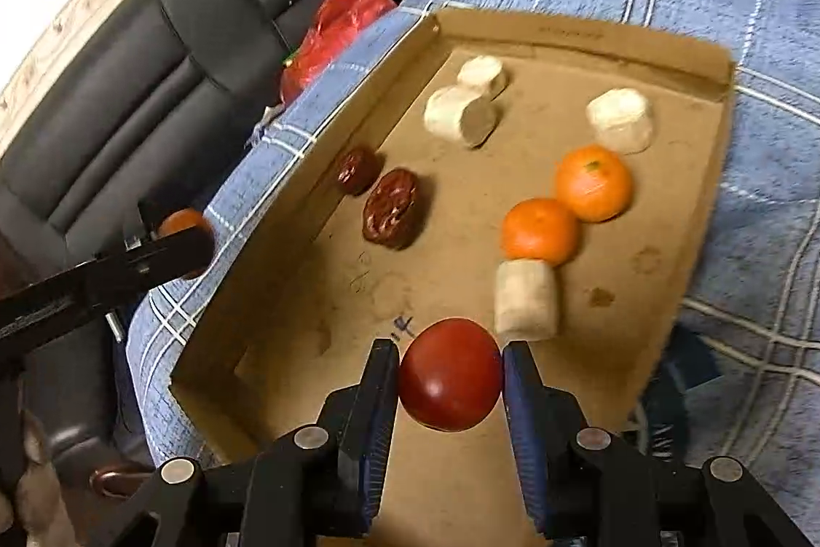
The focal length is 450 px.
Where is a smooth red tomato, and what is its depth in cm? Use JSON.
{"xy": [450, 374], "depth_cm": 10.8}
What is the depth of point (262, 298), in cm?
24.8
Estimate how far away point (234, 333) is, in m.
0.24
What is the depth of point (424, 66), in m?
0.29
